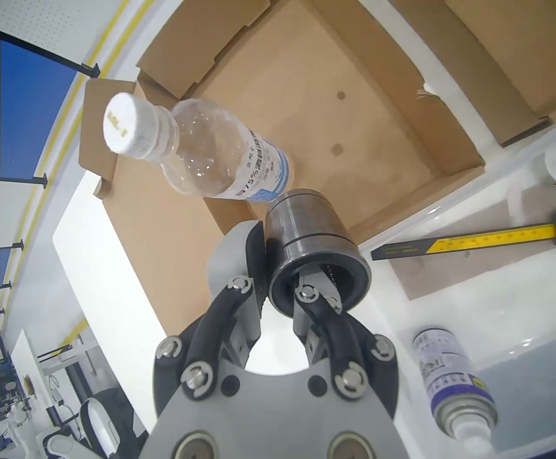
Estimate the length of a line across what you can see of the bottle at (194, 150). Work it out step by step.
Real span ~ 6.3 cm
Edges: (172, 187), (220, 108)
Span in pixels = sqrt((220 - 172)**2 + (187 - 108)**2) = 92 px
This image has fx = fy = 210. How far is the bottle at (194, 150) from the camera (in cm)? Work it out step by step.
Depth = focal length * real span / span in pixels = 210 * 6.3 / 92 = 14.4 cm
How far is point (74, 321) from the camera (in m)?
2.22
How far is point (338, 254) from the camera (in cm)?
10.4
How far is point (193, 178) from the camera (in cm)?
14.1
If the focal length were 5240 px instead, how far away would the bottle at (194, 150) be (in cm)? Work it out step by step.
Depth = focal length * real span / span in pixels = 5240 * 6.3 / 92 = 358.8 cm
